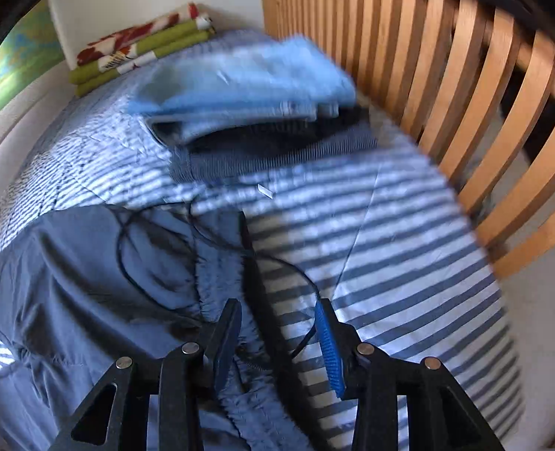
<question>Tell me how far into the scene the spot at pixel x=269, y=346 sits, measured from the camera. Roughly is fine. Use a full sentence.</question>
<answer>The range from the camera to the spot at pixel x=269, y=346 is 6 in.</answer>
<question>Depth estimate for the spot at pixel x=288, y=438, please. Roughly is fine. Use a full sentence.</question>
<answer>The spot at pixel x=288, y=438 appears at a camera distance of 4 in.</answer>
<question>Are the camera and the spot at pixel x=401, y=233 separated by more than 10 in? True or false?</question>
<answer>False</answer>
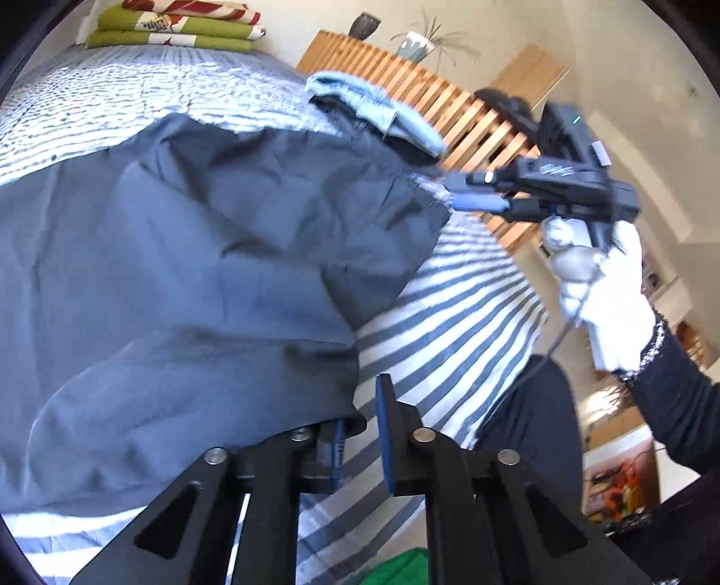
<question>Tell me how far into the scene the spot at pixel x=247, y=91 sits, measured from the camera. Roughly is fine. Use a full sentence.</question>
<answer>The range from the camera to the spot at pixel x=247, y=91 is 17 in.</answer>
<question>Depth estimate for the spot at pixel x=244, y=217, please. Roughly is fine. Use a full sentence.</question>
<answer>The spot at pixel x=244, y=217 appears at a camera distance of 8 in.</answer>
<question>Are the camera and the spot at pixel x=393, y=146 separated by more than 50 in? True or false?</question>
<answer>False</answer>
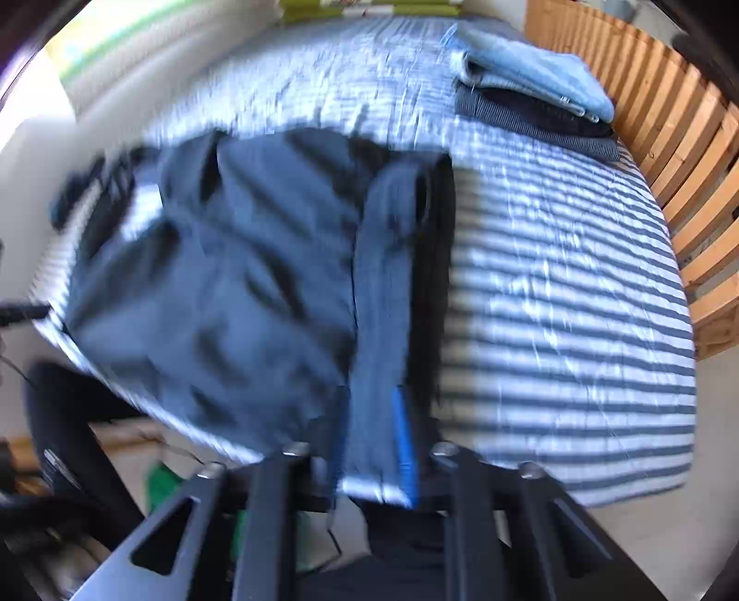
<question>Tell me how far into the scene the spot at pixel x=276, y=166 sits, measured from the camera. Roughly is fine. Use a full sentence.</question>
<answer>The range from the camera to the spot at pixel x=276, y=166 is 9 in.</answer>
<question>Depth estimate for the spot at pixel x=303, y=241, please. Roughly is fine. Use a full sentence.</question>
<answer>The spot at pixel x=303, y=241 appears at a camera distance of 9 in.</answer>
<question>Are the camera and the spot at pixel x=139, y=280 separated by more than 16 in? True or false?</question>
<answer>False</answer>
